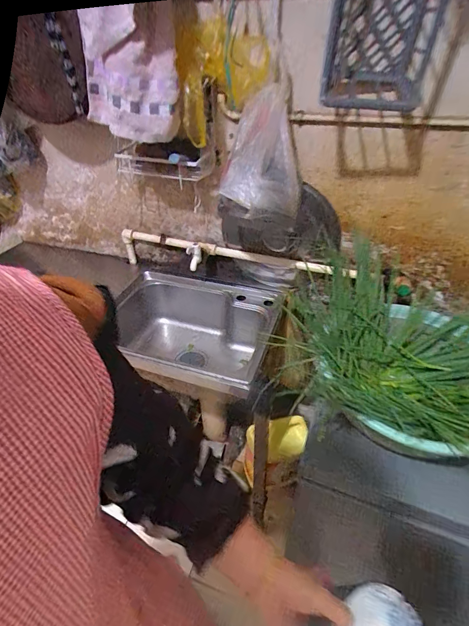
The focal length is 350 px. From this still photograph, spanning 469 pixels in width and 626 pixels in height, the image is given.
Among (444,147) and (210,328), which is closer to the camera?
(444,147)

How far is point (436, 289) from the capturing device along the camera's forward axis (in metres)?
0.918

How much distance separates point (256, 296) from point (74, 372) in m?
0.889

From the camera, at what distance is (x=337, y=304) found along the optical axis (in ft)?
2.526

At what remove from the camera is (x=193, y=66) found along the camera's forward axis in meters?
0.621

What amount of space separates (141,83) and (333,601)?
2.699ft

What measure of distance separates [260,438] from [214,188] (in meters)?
0.702

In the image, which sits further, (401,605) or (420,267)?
(420,267)

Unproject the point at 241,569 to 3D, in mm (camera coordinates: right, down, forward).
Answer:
(9, 303, 415)

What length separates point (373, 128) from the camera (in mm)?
741

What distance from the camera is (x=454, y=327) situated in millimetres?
738

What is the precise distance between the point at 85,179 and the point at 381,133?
76.3 centimetres

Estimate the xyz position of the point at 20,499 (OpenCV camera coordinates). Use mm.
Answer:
(-102, 89, 167)

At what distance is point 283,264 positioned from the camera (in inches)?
39.81

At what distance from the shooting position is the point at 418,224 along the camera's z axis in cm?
89.3

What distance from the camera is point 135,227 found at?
1053 millimetres

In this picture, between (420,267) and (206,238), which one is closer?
(420,267)

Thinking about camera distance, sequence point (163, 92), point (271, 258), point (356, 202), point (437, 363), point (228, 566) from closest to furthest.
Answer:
point (228, 566)
point (163, 92)
point (437, 363)
point (356, 202)
point (271, 258)

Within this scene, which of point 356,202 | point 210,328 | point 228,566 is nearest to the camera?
point 228,566

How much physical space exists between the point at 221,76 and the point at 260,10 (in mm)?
134

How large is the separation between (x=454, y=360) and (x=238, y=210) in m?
0.541

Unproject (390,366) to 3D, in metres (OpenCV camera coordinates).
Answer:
(0.342, 0.118, 0.771)

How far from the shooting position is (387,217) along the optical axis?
89.4cm
